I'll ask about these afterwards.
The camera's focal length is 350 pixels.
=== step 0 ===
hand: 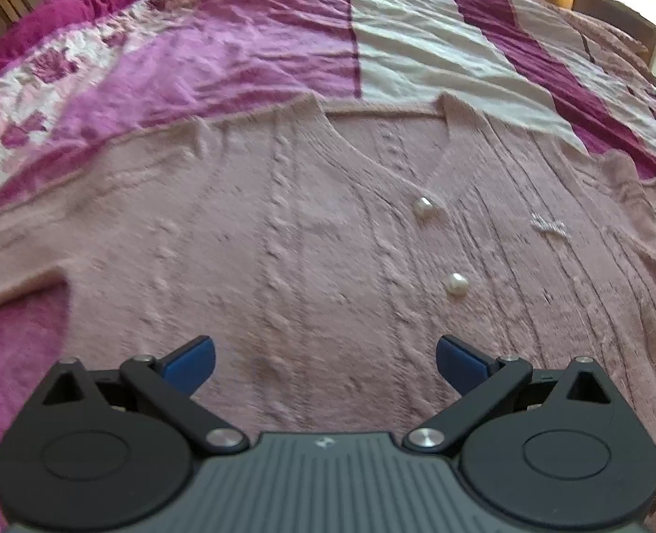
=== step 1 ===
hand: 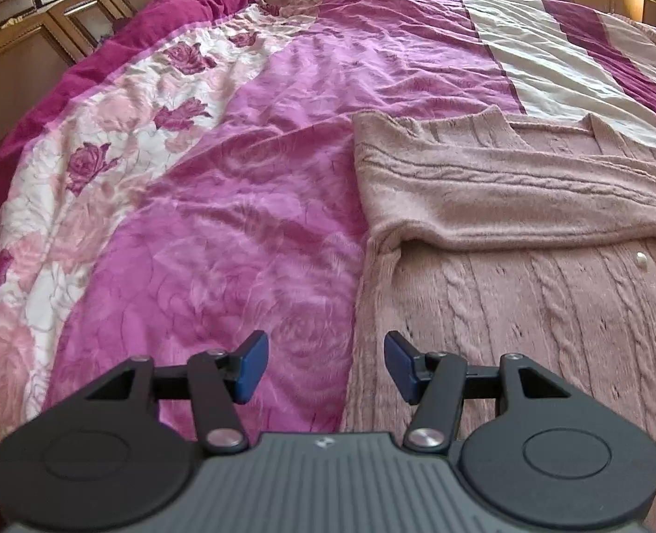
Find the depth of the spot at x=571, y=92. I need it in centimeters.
~38.9 cm
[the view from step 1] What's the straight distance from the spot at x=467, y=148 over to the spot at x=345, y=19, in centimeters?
~65.5 cm
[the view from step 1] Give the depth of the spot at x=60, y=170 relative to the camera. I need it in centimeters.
~34.5 cm
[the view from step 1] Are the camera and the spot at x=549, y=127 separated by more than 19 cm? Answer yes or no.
yes
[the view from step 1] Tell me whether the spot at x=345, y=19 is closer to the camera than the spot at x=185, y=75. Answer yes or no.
no
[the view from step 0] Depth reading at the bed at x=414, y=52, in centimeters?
~44.5 cm
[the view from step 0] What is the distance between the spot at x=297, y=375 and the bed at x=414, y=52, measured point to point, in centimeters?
~49.6 cm
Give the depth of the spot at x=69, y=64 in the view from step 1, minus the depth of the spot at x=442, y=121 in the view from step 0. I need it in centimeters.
28.3 cm
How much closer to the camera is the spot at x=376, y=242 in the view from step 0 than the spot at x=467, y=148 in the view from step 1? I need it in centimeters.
8.1 cm
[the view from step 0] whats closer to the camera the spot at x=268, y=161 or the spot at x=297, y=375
the spot at x=297, y=375
